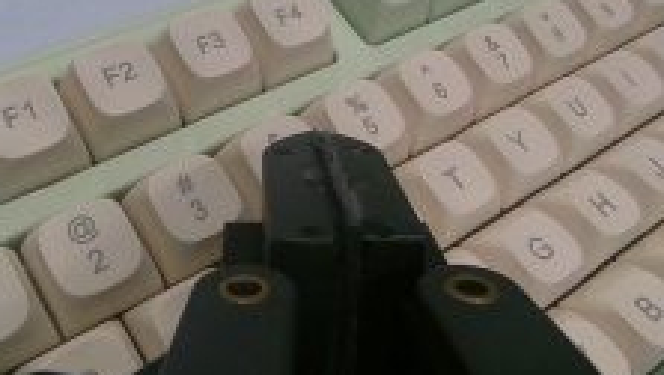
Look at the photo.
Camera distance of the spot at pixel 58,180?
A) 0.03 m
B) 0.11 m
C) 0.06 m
B
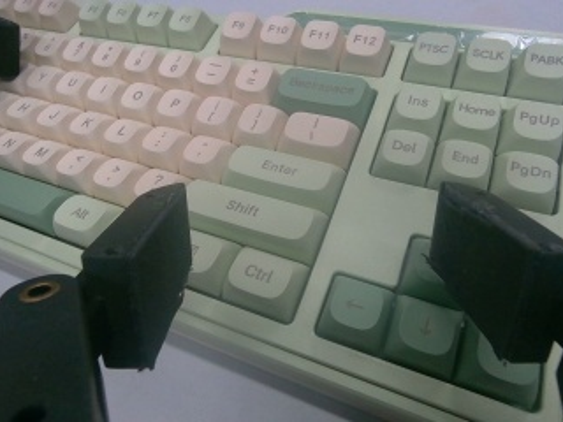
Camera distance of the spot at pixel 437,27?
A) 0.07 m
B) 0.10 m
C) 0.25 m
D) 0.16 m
D
